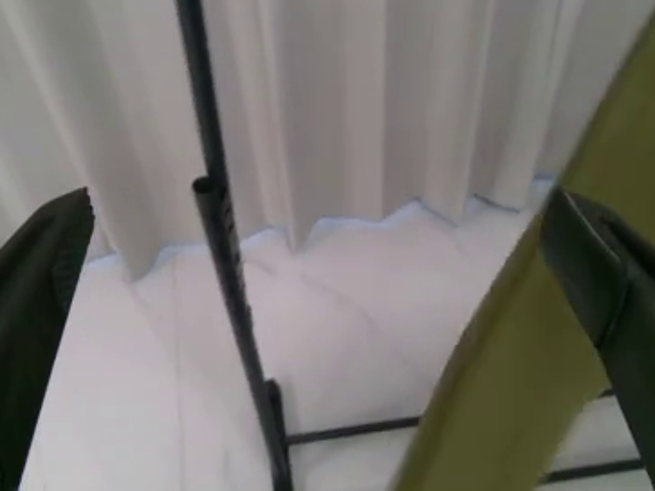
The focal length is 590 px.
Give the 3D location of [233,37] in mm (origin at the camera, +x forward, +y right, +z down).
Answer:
(1085, -181, -397)

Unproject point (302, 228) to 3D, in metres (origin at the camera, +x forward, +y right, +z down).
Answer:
(1.422, -0.067, -0.042)

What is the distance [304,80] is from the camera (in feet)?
3.864

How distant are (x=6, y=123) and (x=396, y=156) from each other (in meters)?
0.831

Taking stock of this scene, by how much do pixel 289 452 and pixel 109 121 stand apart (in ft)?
2.432

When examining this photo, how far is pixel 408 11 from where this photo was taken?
3.632 feet

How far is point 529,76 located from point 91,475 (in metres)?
1.195

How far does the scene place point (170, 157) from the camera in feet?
4.115

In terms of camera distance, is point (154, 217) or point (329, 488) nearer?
point (329, 488)

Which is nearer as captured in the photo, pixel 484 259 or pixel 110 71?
pixel 110 71

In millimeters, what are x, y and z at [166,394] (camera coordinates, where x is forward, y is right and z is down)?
(1193, -336, 309)

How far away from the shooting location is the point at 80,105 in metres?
1.076

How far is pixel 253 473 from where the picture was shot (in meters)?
1.087

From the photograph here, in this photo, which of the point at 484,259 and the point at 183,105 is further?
the point at 484,259

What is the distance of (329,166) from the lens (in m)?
1.368

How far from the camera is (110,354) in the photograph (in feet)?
4.115

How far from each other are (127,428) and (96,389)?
0.406ft

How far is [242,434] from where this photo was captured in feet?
3.736

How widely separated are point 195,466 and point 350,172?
729 mm

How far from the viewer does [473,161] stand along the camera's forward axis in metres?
1.393

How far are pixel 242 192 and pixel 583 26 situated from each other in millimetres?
808
